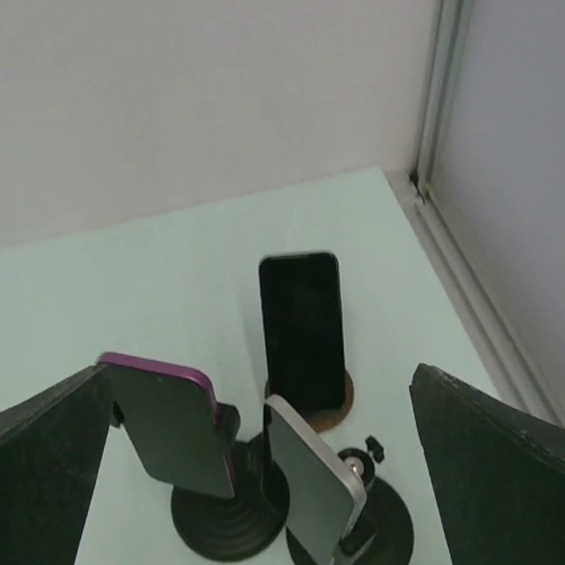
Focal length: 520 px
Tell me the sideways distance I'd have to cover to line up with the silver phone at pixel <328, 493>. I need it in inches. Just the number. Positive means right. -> +1.3
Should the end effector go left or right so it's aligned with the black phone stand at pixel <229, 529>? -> left
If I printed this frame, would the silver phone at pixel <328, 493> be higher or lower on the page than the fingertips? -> Lower.
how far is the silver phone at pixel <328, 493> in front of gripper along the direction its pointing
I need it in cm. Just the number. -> 1.6
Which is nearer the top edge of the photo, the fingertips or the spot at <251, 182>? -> The spot at <251, 182>.
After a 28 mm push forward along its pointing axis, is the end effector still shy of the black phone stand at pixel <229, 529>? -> Yep.
